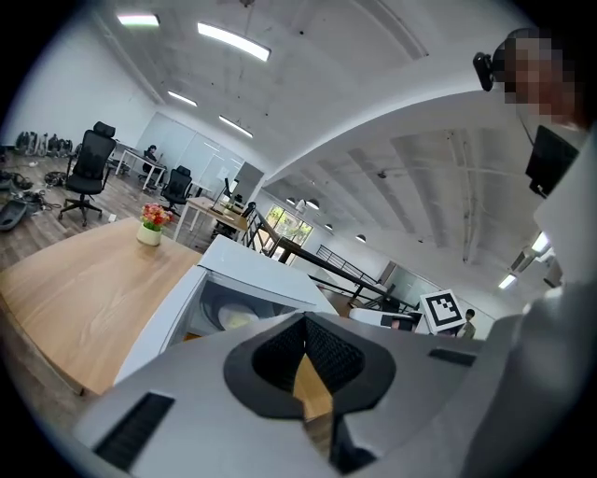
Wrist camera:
For this photo, is the spot at pixel [405, 217] or the spot at pixel [340, 215] closer to the camera? Answer: The spot at pixel [405, 217].
Estimate depth: the spot at pixel [383, 202]. (in m) Answer: ~4.07 m.
How far from the camera would you say the spot at pixel [354, 189] is, in m? Answer: ~4.40 m.
How far is the spot at pixel [428, 288] from me, looking through this camera, in m? Answer: ~4.68 m.
